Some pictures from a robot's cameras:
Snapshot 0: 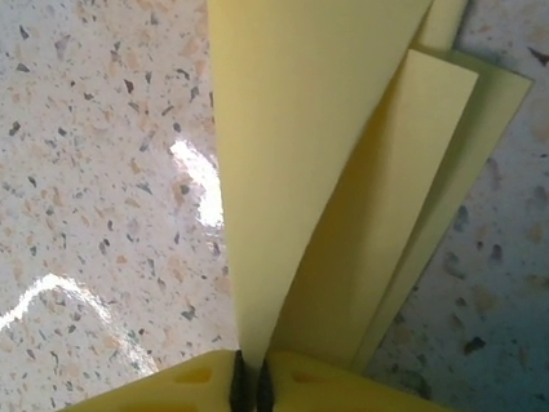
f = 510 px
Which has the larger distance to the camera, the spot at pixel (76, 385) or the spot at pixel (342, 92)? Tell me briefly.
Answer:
The spot at pixel (76, 385) is more distant.
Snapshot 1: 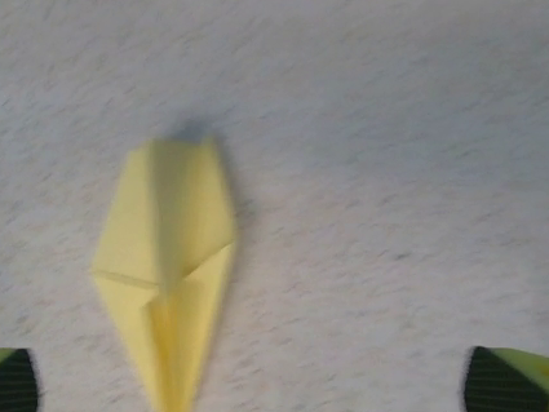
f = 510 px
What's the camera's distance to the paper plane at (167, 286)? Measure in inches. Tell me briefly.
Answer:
About 12.0 inches from the camera.
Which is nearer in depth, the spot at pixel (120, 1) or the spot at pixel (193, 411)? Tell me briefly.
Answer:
I'd say the spot at pixel (193, 411).
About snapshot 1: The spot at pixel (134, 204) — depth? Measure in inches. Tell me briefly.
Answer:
Around 14.0 inches.
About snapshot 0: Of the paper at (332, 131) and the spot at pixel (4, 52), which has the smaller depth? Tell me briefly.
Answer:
That's the paper at (332, 131).
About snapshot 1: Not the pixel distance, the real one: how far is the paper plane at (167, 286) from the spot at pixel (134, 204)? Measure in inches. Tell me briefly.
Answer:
About 3.1 inches, straight-line.
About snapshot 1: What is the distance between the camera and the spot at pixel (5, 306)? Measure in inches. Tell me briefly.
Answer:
Its depth is about 13.2 inches.
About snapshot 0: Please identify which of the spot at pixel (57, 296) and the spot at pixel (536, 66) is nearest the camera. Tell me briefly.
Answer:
Going with the spot at pixel (536, 66).
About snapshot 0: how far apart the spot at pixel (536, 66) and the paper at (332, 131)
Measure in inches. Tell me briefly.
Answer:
About 1.1 inches, straight-line.
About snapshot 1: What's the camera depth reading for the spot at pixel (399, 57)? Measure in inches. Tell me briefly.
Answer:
Around 15.3 inches.
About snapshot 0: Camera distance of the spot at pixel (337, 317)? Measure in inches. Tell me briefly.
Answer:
3.4 inches from the camera.
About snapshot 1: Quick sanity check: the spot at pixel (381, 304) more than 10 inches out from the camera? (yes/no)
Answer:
Yes.
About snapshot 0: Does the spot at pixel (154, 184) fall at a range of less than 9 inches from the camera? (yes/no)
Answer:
Yes.
